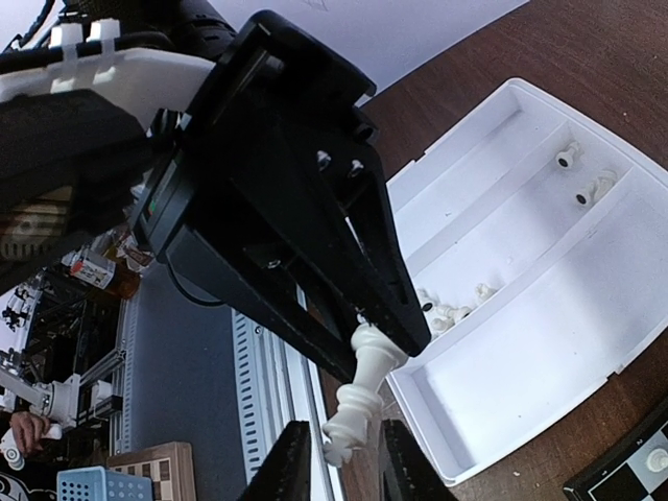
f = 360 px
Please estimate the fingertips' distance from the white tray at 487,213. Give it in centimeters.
27.3 centimeters

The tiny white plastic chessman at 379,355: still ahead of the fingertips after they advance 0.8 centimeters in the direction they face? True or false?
true

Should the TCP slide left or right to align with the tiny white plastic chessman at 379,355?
right

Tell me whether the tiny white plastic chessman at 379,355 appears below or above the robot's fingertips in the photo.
above

